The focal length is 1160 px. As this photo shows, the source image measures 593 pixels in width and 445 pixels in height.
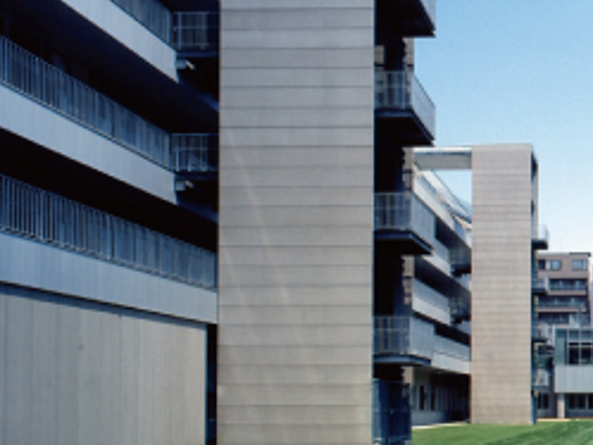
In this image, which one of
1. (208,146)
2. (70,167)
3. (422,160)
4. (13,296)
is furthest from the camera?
(422,160)

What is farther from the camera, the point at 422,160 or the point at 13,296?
the point at 422,160

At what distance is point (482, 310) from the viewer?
77096mm

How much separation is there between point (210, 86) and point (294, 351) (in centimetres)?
875

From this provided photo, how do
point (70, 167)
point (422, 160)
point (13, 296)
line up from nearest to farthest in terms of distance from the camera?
point (13, 296) → point (70, 167) → point (422, 160)

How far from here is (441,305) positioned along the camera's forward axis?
63.1 metres

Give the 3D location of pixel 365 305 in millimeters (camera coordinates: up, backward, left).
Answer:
(-2231, -31522, -1876)

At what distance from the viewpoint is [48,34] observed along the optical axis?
29.5 metres

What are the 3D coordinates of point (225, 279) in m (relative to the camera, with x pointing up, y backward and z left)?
(-1.52, -32.40, 1.88)

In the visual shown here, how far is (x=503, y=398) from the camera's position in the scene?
77119mm

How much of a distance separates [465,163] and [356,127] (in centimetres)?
4446

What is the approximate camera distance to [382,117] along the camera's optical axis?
34.1 metres

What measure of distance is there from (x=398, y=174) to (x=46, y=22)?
1362 cm

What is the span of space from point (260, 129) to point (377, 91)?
188 inches

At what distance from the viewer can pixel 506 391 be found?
77.0m

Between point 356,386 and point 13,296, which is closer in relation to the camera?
point 13,296

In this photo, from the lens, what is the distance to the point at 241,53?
3209cm

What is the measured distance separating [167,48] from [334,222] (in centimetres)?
686

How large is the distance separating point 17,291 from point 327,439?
10.7 metres

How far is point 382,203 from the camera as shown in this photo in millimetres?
35793

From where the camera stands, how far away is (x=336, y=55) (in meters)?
31.5

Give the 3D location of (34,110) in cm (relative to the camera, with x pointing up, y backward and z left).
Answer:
(241, -2568, 548)

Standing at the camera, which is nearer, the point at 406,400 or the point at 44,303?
the point at 44,303
